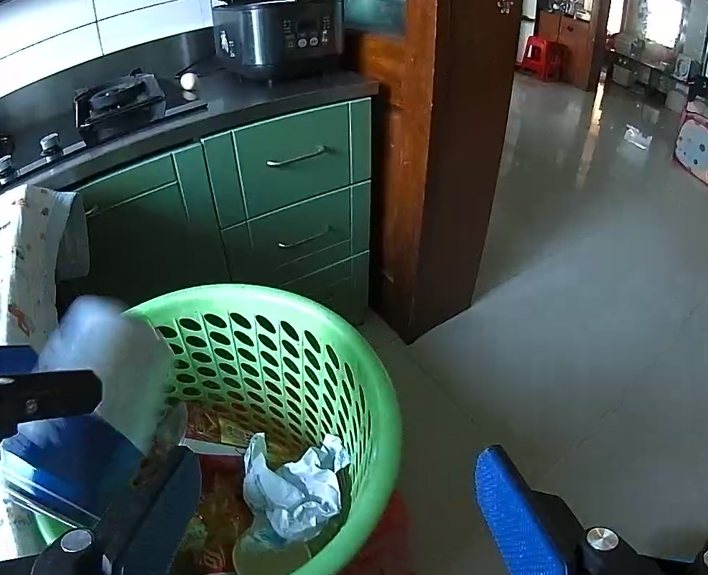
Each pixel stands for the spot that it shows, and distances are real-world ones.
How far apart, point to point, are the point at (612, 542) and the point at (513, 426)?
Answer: 117.6 centimeters.
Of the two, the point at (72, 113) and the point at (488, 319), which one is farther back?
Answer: The point at (488, 319).
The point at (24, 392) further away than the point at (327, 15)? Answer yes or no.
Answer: No.
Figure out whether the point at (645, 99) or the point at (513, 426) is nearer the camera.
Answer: The point at (513, 426).
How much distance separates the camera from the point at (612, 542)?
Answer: 6.7 centimeters.
